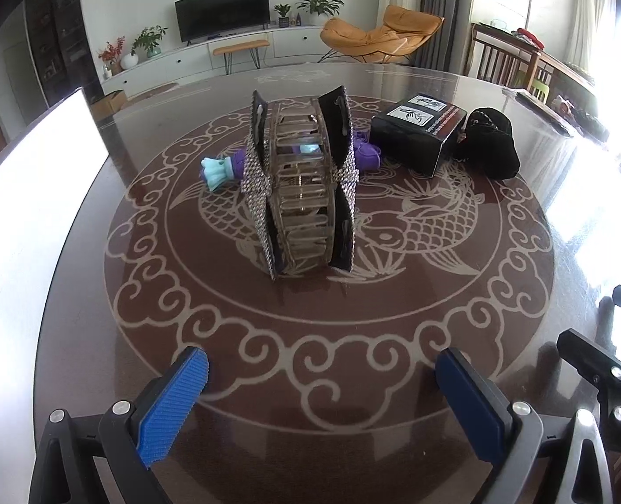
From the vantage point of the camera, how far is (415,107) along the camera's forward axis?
0.211m

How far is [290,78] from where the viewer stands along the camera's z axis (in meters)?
0.376

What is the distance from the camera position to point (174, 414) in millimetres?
78

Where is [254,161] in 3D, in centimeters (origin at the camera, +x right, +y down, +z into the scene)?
(-2.7, -4.4, 12.4)

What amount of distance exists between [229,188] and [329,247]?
0.350ft

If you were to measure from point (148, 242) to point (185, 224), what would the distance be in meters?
0.031

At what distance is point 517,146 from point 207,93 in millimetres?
461

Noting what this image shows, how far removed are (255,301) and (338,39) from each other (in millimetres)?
2035

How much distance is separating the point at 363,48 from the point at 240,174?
1913 millimetres

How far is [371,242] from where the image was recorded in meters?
0.162

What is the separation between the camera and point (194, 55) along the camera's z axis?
195.1 cm

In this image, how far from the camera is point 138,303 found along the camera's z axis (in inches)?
5.52

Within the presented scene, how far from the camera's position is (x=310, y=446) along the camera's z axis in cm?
9.5

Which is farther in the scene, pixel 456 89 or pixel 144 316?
pixel 456 89

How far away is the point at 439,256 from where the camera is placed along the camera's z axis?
15.4 centimetres

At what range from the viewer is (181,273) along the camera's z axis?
15.2 centimetres

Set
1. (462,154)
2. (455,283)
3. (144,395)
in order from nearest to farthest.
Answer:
(144,395)
(455,283)
(462,154)

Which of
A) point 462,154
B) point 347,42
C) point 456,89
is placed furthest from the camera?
point 347,42

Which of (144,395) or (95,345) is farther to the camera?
(95,345)

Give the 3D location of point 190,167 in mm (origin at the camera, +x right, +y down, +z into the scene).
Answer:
(-109, -78, 222)

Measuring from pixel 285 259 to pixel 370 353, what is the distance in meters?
0.064

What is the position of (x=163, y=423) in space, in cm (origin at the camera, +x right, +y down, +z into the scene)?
(-5.1, 5.7, 6.9)

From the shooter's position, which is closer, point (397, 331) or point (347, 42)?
point (397, 331)
